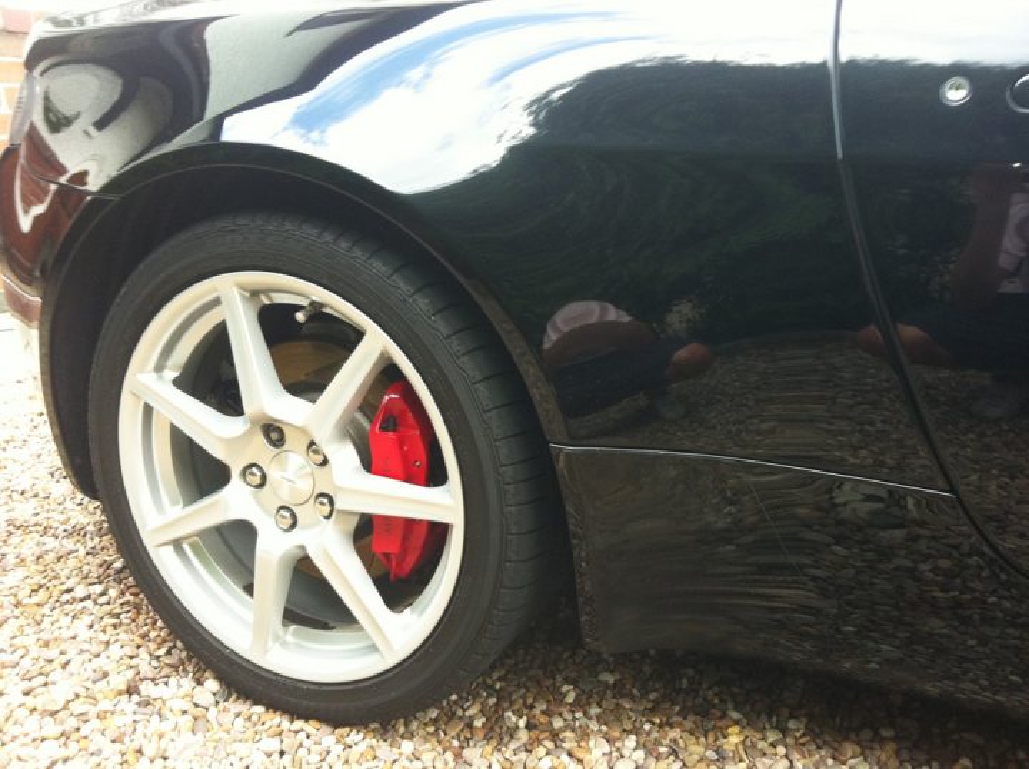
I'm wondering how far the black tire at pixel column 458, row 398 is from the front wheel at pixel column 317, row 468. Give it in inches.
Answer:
10.6 inches
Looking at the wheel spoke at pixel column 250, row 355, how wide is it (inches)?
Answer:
1.9 inches
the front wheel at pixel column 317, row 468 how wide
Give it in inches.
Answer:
28.0 inches
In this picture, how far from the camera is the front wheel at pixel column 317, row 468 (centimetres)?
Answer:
194.3 centimetres
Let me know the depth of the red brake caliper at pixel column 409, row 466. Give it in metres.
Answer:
1.926 metres
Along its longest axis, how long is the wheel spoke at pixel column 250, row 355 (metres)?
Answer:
0.179 metres
